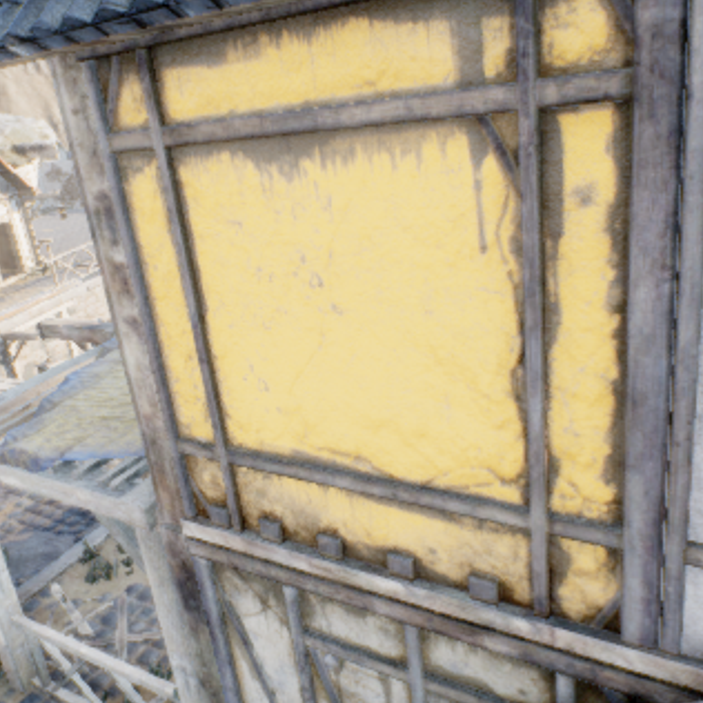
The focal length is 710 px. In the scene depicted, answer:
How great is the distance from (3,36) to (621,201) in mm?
2467

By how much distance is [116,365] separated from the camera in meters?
7.07

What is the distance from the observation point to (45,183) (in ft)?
141

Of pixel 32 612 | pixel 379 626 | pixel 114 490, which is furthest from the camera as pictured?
pixel 32 612

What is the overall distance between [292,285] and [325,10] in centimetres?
120

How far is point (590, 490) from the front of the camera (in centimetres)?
305

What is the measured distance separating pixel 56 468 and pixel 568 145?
449 cm

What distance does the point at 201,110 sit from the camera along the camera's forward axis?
128 inches

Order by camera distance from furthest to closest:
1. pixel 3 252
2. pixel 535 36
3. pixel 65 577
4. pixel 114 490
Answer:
pixel 3 252, pixel 65 577, pixel 114 490, pixel 535 36

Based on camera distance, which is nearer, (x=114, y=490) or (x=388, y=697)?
(x=388, y=697)

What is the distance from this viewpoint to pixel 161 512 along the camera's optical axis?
461 centimetres

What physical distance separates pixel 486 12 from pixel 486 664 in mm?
2986

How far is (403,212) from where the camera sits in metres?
2.97

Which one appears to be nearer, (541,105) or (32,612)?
(541,105)

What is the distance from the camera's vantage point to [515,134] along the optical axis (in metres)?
2.65

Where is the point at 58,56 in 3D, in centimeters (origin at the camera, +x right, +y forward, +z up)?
(-152, 355, 152)

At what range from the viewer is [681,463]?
279cm

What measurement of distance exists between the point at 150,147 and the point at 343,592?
2.56m

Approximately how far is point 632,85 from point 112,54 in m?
2.33

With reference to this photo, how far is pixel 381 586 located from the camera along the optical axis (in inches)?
149

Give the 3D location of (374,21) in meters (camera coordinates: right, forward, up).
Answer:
(0.08, 2.73, 1.26)

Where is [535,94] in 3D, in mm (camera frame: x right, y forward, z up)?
(624, 2529, 890)
